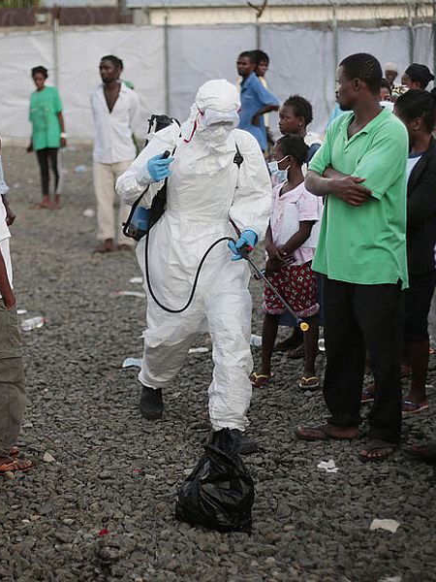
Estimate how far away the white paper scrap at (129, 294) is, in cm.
900.8
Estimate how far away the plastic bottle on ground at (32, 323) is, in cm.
797.3
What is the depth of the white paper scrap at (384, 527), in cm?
419.5
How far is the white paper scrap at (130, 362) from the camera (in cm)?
676.6
